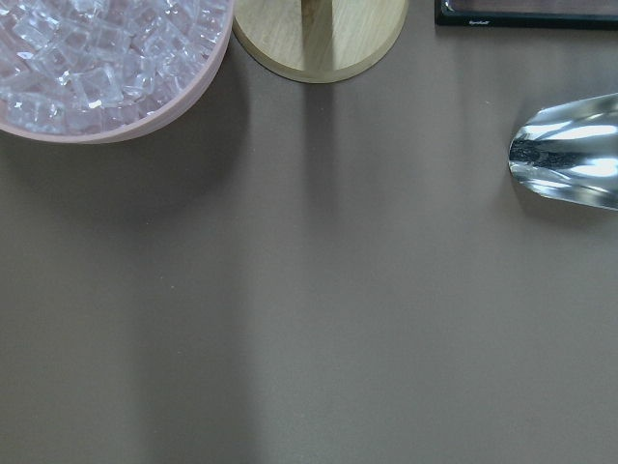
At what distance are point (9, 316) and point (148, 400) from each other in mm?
130

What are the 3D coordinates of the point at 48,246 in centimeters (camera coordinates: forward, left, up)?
(35.9, 21.1, -1.3)

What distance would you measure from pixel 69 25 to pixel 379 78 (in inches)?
9.31

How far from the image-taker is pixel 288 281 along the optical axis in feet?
1.20

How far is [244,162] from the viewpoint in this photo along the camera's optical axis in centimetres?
36.7

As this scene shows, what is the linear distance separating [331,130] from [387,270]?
0.410 ft

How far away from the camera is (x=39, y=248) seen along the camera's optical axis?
0.36m

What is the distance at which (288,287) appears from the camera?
36.5 centimetres

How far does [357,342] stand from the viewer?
366mm

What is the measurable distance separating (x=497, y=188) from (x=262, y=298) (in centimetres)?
21.6

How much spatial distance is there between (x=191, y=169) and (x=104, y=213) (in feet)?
0.26

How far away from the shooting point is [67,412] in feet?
1.17

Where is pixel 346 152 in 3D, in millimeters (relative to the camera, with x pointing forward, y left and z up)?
(370, -30, 65)

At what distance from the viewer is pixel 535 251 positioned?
0.37 m

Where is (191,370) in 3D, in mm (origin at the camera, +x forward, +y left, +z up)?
(360, 96, -113)

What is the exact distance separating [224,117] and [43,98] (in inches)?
5.07

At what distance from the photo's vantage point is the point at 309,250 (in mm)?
367

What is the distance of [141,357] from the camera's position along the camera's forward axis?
0.36 metres
